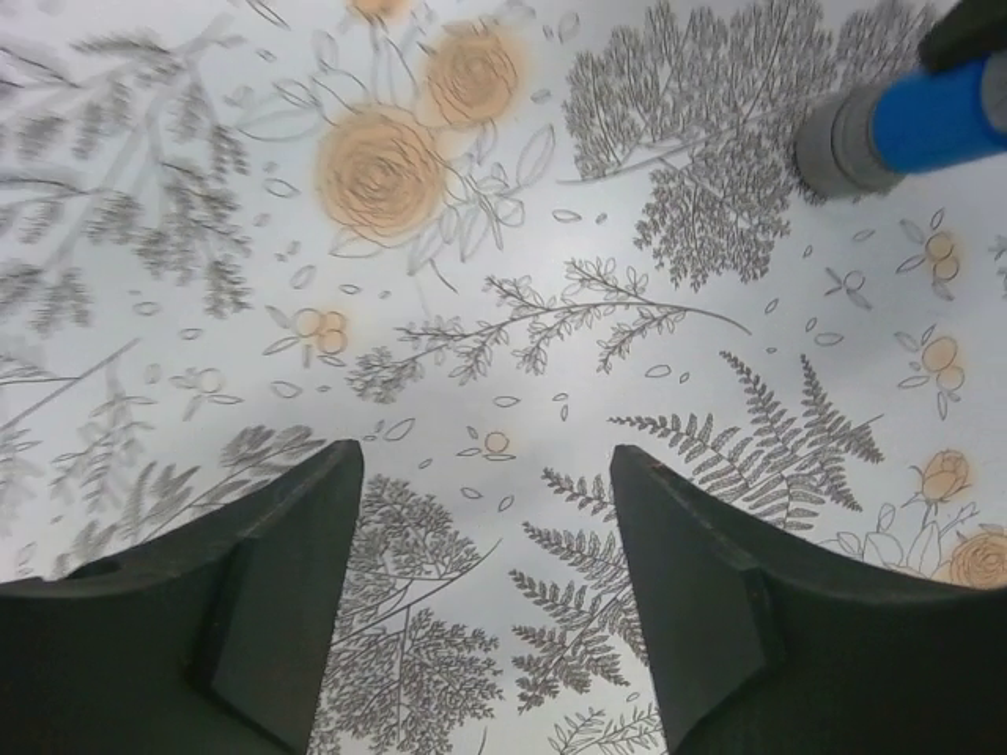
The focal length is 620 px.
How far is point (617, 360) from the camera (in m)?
0.205
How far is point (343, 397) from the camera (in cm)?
20.1
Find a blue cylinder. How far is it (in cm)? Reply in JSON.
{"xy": [932, 125], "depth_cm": 15.1}
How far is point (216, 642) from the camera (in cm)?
7.4
